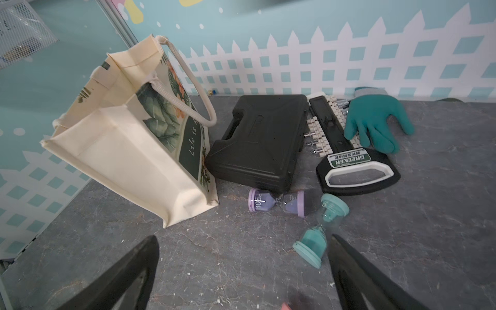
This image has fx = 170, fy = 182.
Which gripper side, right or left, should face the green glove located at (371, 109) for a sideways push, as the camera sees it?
right

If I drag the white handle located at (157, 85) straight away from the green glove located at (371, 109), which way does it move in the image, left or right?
left

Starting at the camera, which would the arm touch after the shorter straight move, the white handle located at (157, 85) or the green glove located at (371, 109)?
the white handle

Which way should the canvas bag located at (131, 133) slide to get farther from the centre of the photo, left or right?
left

